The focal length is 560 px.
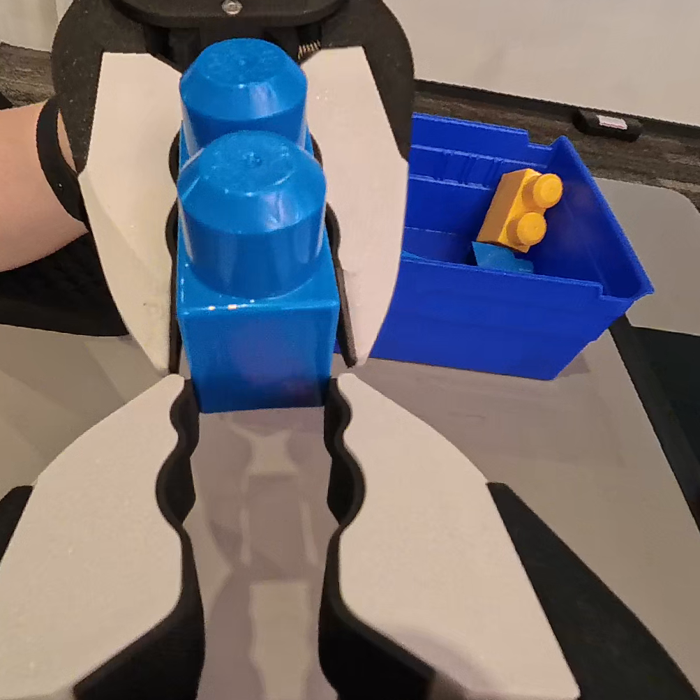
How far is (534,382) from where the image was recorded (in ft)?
1.544

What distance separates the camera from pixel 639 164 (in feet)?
9.150

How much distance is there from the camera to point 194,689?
0.250 m

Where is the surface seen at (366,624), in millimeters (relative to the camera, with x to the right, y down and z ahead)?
(2, 35, 68)

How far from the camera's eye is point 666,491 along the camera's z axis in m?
0.420

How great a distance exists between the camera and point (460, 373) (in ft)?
1.507

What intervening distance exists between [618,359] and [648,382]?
0.029 m

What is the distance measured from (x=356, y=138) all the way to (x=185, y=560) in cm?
12.2

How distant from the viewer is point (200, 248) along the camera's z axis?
0.338 feet

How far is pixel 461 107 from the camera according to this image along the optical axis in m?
2.845

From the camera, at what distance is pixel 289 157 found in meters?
0.102

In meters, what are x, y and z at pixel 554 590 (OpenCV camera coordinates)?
(0.027, 0.033, 0.077)

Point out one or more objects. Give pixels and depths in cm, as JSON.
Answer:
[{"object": "blue block", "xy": [254, 296], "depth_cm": 10.8}, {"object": "blue bin", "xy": [504, 310], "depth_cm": 40.6}]
